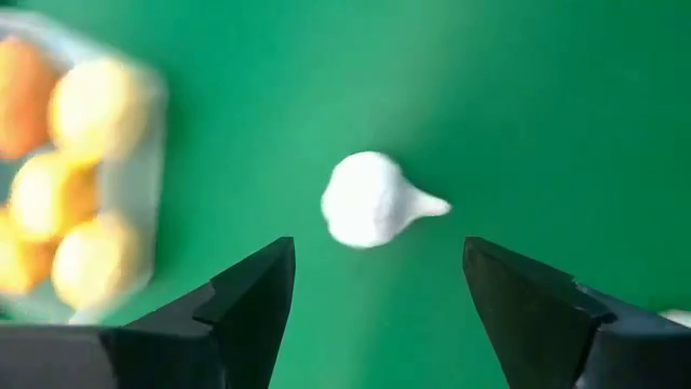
3D distance between the spot at pixel column 320, row 318 and the spot at pixel column 150, row 293 (centimeters) = 14.7
further back: the spot at pixel column 276, row 317 or the spot at pixel column 92, row 137 = spot at pixel column 92, row 137
nearer of the spot at pixel column 160, row 131 and the spot at pixel column 385, row 233 = spot at pixel column 385, row 233
distance between the spot at pixel column 587, row 71 and the spot at pixel column 160, row 131 (centimeters) = 28.9
viewer distance to the spot at pixel column 150, row 293 (centimeters) = 28.9
the spot at pixel column 587, row 71 depth value (centimeters) = 20.3
range the spot at pixel column 92, row 137 to the spot at pixel column 276, row 317 (centimeters) = 21.5
